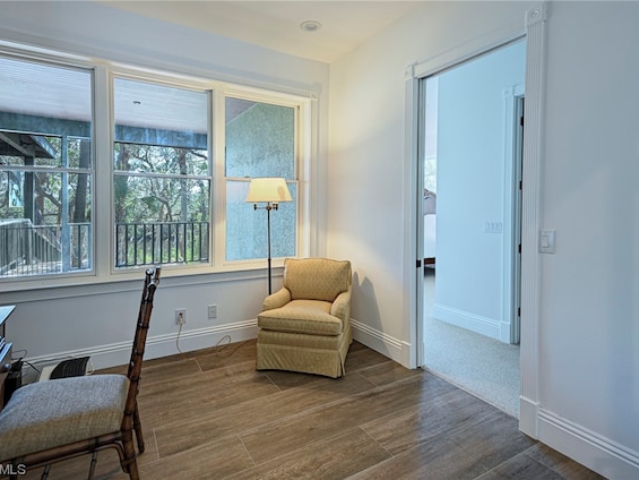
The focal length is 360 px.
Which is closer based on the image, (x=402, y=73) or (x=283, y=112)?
(x=402, y=73)

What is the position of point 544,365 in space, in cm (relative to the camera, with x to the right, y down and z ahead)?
(127, 70, 205)

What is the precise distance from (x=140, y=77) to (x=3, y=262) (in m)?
1.79

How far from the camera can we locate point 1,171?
2584 millimetres

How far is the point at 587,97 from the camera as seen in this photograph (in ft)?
6.01

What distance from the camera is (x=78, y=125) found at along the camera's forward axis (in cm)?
283

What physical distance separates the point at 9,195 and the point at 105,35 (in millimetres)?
1425

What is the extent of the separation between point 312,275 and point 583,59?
2405 millimetres

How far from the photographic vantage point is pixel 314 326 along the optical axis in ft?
9.10

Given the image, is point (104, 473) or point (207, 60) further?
point (207, 60)

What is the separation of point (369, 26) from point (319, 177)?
1448 millimetres

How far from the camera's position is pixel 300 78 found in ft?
12.1

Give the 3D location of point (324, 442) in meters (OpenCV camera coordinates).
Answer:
(0.02, 1.13, 2.02)

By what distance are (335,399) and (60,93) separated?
3095 mm

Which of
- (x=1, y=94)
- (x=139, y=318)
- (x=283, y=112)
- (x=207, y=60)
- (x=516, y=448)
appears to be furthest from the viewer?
(x=283, y=112)

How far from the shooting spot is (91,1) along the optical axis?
272 centimetres

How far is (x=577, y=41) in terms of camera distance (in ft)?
6.13

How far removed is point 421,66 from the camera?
2.79 metres

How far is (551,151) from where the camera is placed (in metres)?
1.98

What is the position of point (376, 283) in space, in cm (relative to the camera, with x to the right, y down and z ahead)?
(52, 40, 334)

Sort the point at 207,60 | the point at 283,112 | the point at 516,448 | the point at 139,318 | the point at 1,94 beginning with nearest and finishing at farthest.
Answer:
1. the point at 139,318
2. the point at 516,448
3. the point at 1,94
4. the point at 207,60
5. the point at 283,112

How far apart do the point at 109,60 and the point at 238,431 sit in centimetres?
291

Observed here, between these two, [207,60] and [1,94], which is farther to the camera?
[207,60]
